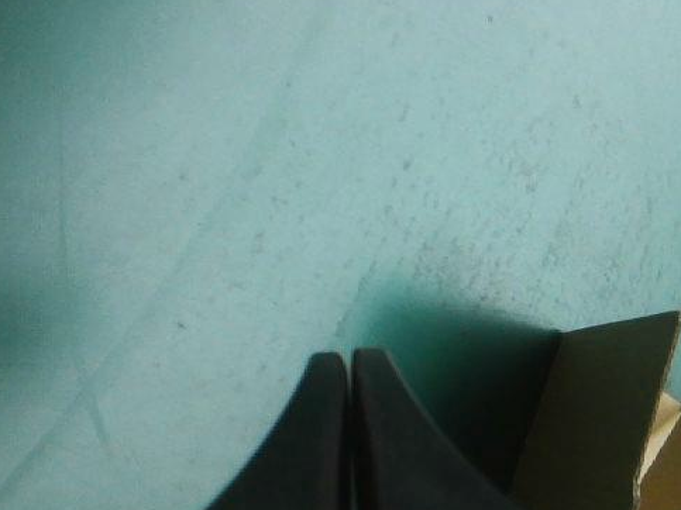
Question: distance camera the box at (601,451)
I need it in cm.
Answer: 27.2cm

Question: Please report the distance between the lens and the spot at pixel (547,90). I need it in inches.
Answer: 13.2in

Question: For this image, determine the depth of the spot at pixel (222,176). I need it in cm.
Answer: 24.8cm

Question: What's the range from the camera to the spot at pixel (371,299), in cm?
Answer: 28.2cm

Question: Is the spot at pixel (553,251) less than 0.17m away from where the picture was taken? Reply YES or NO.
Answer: NO

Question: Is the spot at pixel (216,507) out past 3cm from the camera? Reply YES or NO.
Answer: YES

